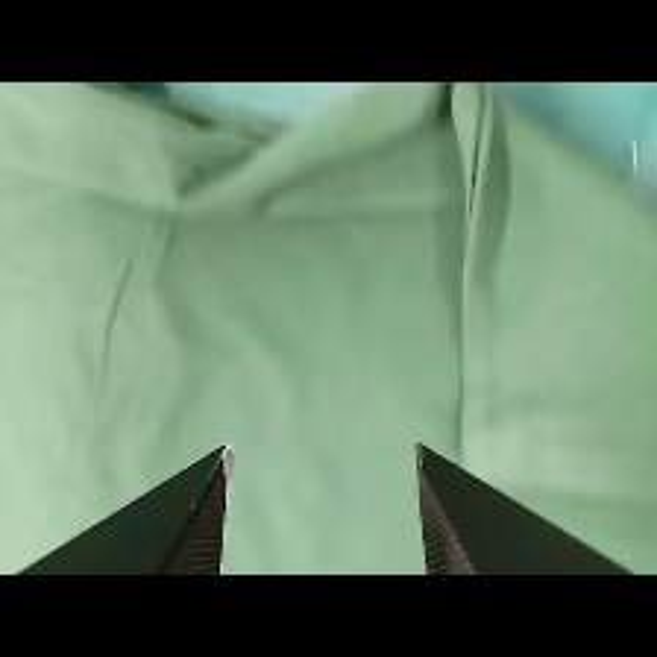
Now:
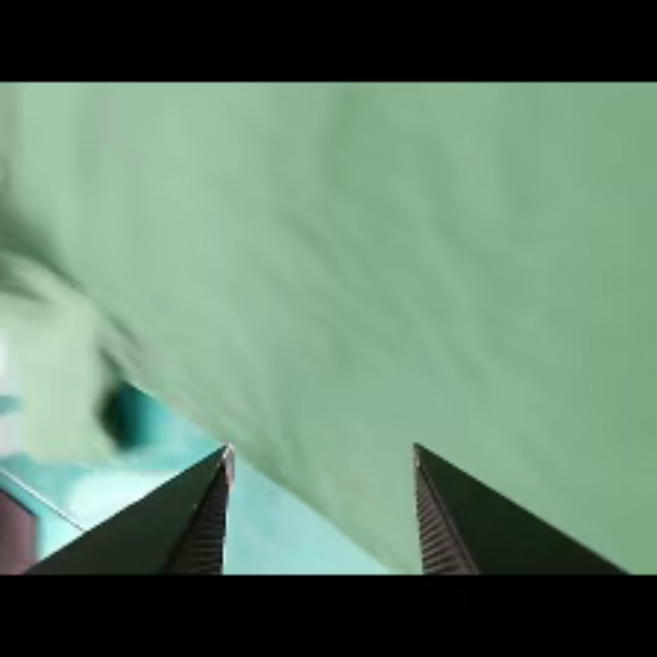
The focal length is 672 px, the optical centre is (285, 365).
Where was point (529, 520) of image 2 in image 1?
on the gripper
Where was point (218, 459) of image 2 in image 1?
on the gripper
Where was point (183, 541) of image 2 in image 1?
on the gripper
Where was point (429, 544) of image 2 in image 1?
on the gripper
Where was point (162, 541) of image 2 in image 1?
on the gripper
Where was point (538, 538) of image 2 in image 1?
on the gripper
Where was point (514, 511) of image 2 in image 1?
on the gripper
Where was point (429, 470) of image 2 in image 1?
on the gripper
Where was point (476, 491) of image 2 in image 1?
on the gripper
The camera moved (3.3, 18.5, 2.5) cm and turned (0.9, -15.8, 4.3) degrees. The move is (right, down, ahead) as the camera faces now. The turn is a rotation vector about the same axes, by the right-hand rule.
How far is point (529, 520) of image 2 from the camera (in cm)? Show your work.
Same point in image 1: it moves with the camera, so can't triangulate
Estimated depth ≈ 12.1 cm
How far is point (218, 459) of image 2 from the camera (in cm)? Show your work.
Same point in image 1: it moves with the camera, so can't triangulate
Estimated depth ≈ 15.7 cm
